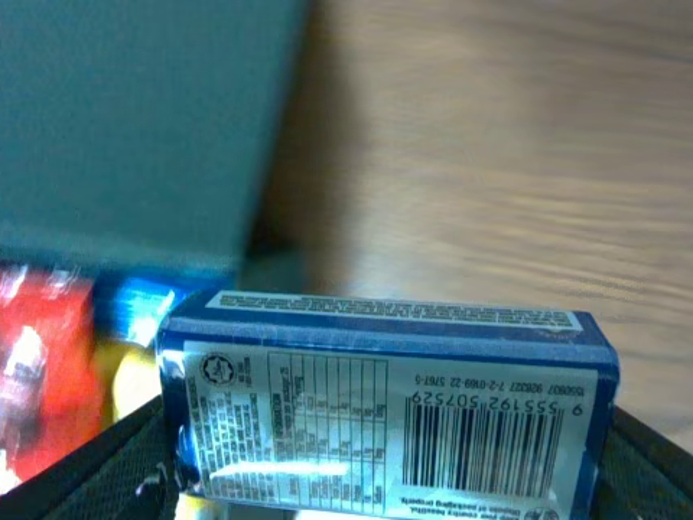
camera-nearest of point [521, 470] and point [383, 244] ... point [521, 470]
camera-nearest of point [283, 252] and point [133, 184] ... point [133, 184]
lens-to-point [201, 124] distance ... 20 cm
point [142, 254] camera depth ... 19 cm
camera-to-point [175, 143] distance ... 20 cm
